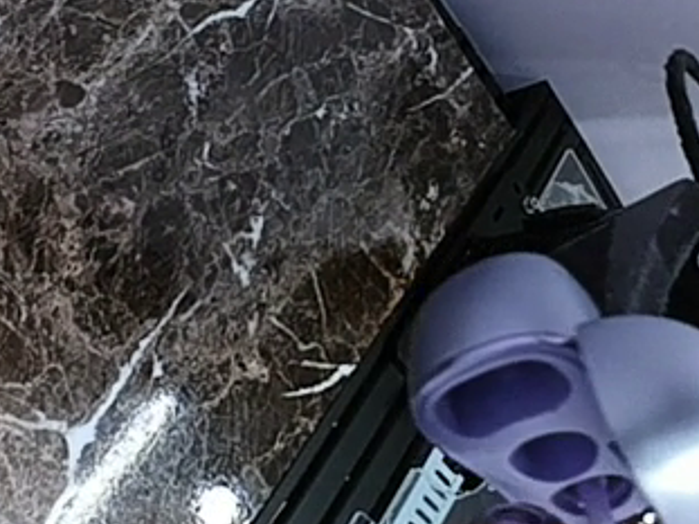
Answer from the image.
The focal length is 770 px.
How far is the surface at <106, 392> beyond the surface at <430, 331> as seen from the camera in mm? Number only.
274
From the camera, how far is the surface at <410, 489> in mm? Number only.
502
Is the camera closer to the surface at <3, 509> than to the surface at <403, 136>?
yes
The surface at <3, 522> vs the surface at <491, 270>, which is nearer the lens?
surface at <491, 270>
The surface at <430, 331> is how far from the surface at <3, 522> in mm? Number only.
313
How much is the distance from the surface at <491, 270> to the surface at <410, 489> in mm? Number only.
418
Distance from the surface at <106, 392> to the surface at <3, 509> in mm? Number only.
81
